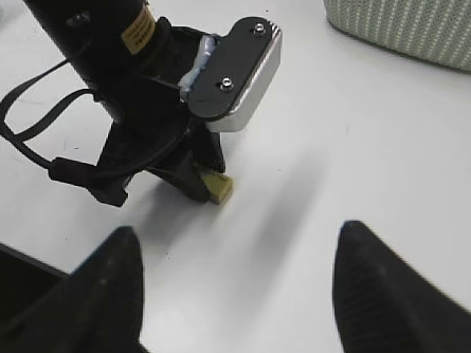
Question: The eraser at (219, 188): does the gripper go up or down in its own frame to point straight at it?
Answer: down

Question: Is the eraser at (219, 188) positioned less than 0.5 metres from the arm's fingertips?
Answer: yes

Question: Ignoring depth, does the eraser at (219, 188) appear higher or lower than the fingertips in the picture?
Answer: higher

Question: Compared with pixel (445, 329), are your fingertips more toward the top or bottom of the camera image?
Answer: top

